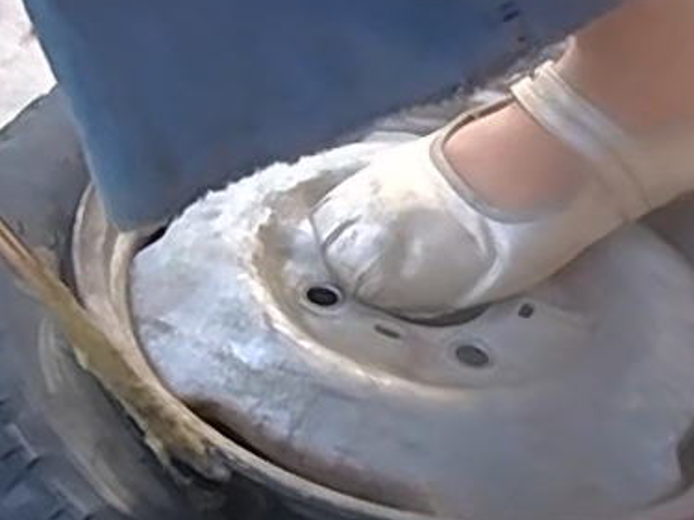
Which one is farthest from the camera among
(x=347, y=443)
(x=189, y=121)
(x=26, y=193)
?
(x=26, y=193)

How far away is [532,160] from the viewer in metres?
0.496

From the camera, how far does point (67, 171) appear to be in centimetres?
48.5

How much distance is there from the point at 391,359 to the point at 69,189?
0.167 m

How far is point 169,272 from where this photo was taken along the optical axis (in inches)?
18.85

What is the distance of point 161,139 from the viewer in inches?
13.29

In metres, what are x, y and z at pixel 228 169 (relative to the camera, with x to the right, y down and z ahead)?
(-0.041, -0.032, 0.360)

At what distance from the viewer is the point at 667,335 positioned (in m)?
0.484

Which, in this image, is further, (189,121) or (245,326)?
(245,326)

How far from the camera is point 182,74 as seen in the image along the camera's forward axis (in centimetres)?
33.0

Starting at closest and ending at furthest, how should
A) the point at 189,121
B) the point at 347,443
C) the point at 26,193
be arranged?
the point at 189,121 < the point at 347,443 < the point at 26,193

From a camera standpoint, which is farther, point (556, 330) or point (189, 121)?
point (556, 330)

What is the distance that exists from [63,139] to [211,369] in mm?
146

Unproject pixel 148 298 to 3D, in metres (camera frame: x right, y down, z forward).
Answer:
(-0.090, 0.018, 0.471)

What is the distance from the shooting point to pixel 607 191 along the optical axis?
0.489 m

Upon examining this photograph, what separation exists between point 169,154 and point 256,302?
129mm

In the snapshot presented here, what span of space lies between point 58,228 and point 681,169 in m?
0.290

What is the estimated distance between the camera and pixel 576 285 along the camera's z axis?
50.3 centimetres

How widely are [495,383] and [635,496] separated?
0.065m

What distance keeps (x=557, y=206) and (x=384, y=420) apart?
0.131 meters

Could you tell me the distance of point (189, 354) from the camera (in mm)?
441

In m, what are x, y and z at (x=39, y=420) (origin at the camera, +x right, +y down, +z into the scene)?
(-0.112, 0.059, 0.372)

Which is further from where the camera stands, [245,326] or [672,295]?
[672,295]
